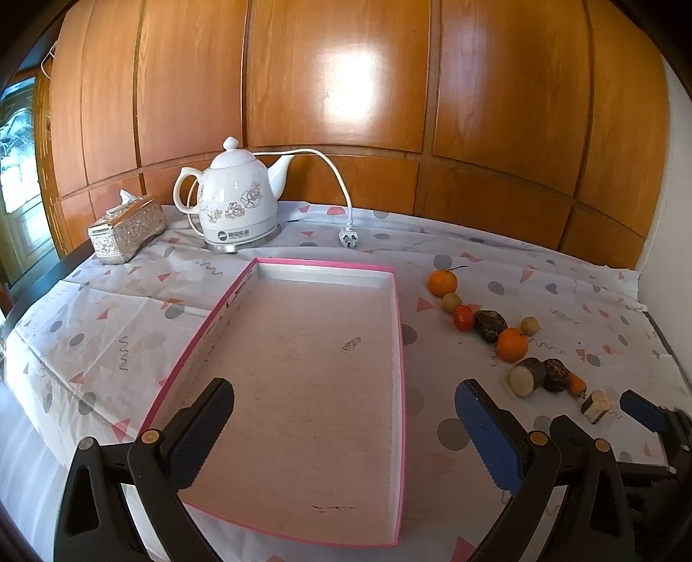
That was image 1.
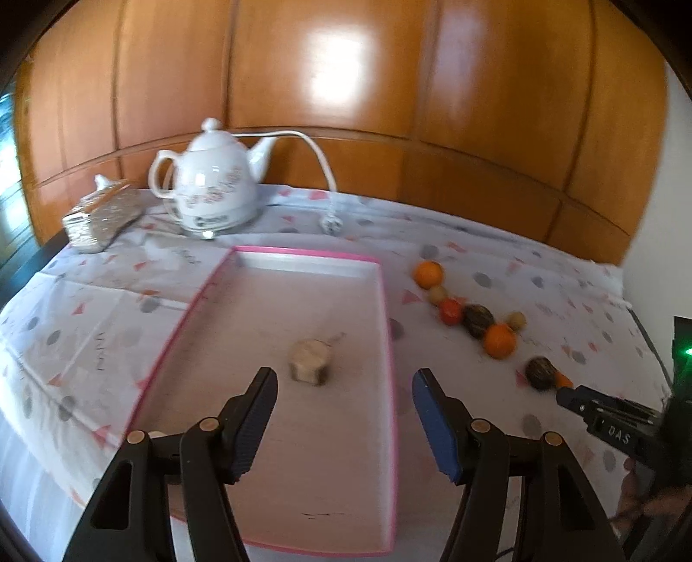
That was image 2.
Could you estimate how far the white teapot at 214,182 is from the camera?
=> Close to 336 mm.
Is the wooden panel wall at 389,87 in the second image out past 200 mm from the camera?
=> yep
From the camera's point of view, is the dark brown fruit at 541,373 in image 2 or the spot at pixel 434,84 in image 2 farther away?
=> Looks like the spot at pixel 434,84 in image 2.
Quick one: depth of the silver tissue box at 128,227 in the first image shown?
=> 395 mm.
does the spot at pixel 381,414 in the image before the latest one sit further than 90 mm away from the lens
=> yep
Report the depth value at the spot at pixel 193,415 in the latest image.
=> Roughly 171 mm.
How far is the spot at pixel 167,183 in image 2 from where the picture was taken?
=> About 450 mm.
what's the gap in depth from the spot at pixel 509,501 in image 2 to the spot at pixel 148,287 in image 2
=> by 149 mm
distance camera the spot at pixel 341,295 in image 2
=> The spot at pixel 341,295 in image 2 sits about 300 mm away.
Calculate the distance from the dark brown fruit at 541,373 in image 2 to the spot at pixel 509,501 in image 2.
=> Just about 144 mm.
